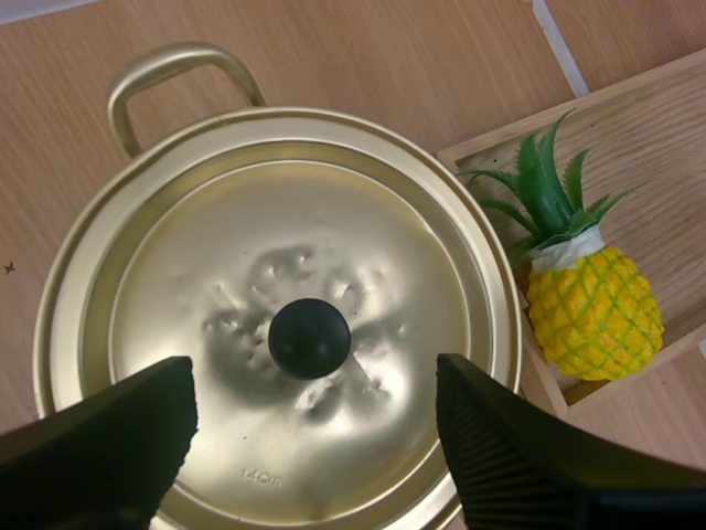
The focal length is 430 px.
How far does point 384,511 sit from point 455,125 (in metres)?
0.209

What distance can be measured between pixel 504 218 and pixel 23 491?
238 mm

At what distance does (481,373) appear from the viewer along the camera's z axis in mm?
99

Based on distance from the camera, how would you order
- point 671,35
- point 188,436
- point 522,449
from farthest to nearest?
point 671,35
point 188,436
point 522,449

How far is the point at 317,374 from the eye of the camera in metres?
0.130

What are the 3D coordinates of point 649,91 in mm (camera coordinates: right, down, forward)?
(191, -115, 282)

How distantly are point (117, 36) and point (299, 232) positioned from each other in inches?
6.50

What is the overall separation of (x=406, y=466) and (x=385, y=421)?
0.020 meters

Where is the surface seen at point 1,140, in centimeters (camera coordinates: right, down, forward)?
(-17.5, -6.0, 20.7)

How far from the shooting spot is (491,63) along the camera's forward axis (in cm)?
27.1

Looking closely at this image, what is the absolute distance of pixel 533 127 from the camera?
24.4 centimetres

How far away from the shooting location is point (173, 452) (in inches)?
4.01

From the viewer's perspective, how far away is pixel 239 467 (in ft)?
0.476

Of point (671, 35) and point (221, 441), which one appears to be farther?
point (671, 35)

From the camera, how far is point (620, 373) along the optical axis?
198 mm

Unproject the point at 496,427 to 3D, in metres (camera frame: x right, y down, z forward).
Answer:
(0.024, 0.029, 0.075)

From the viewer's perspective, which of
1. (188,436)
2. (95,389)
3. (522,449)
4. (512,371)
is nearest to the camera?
(522,449)

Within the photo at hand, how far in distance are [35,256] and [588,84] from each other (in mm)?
339

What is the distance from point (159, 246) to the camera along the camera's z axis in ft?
0.500

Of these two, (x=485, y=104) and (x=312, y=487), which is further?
(x=485, y=104)

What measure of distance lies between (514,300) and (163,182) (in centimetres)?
13.9

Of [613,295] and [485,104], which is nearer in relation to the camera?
[613,295]

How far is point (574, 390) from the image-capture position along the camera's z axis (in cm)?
24.1
